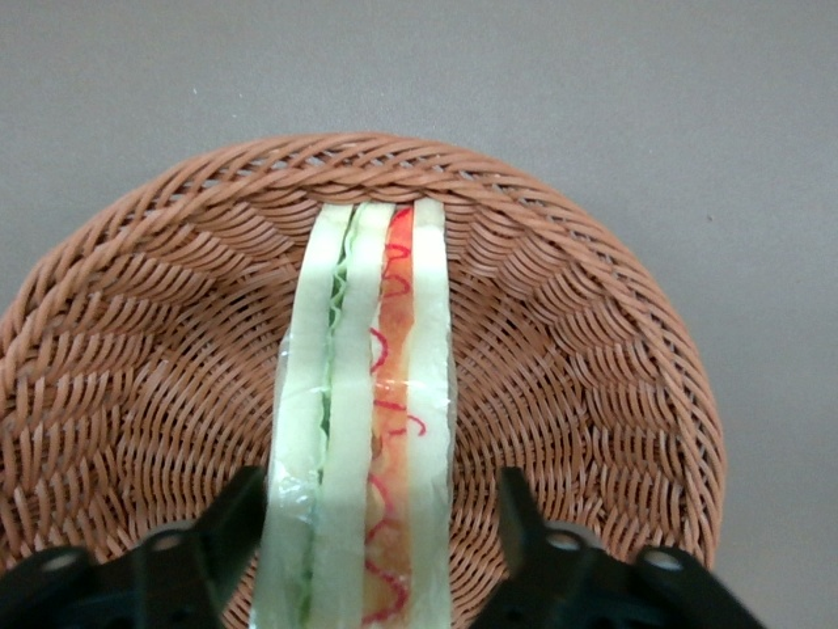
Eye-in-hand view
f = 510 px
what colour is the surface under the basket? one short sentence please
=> the surface is grey.
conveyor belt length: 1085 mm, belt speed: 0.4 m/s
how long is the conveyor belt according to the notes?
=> 1085 mm
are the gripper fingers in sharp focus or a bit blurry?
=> a bit blurry
Give me the fingertip distance to the reddish-brown wicker basket at pixel (x=132, y=368).
=> 13.0 centimetres
Work out how much the end effector should move sideways and vertically to point at the sandwich at pixel (x=368, y=419).
=> 0.3 centimetres to the left; 2.8 centimetres up
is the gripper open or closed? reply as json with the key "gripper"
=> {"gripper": "open"}
